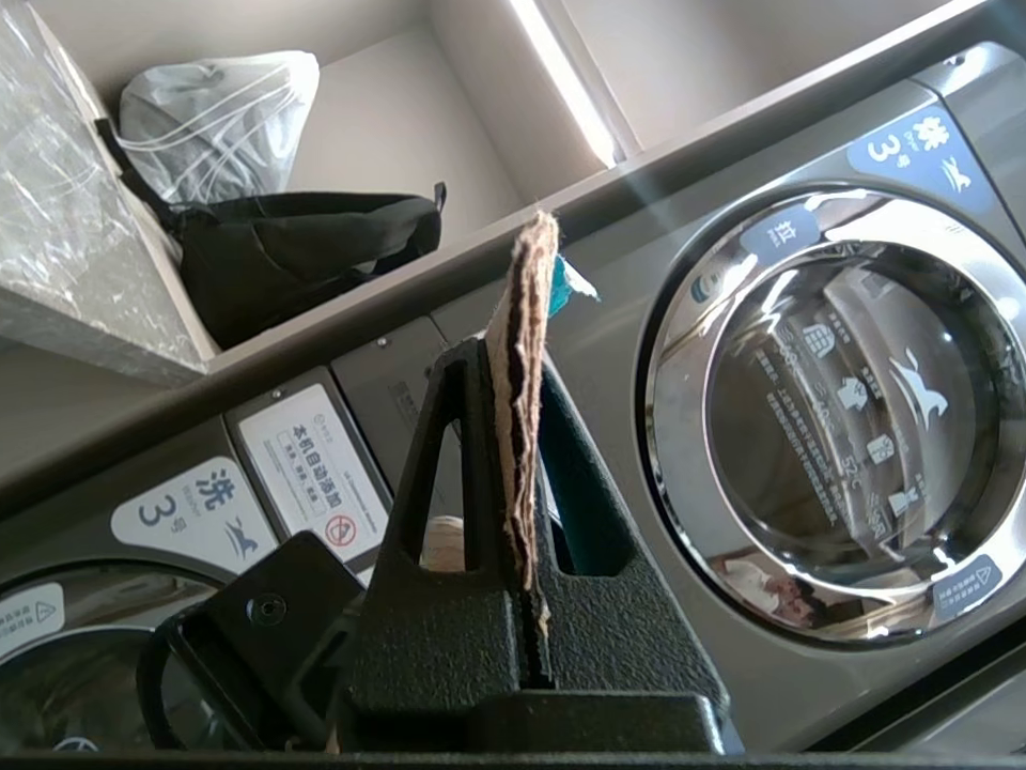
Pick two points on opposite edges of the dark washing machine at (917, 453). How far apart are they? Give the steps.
True size ≈ 57.6 cm
Edges: (765, 149), (1003, 624)
Size in the image = √((1003 − 765)² + (624 − 149)²) = 531 px
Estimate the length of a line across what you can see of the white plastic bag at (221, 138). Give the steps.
True size ≈ 19.7 cm
Edges: (214, 59), (228, 199)
Size in the image = √((228 − 214)² + (199 − 59)²) = 141 px
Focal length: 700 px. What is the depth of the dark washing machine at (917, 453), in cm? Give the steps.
Depth = focal length × true size / size in the image = 700 × 57.6 / 531 = 75.9 cm
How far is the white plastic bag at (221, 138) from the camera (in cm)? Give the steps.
Depth = focal length × true size / size in the image = 700 × 19.7 / 141 = 97.8 cm
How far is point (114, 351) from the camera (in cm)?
56.6
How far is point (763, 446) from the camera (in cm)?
75.5
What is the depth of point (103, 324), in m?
0.522
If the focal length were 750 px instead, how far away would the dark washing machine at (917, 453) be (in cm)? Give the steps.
Depth = focal length × true size / size in the image = 750 × 57.6 / 531 = 81.4 cm
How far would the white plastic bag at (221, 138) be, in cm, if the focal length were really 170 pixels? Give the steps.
Depth = focal length × true size / size in the image = 170 × 19.7 / 141 = 23.8 cm
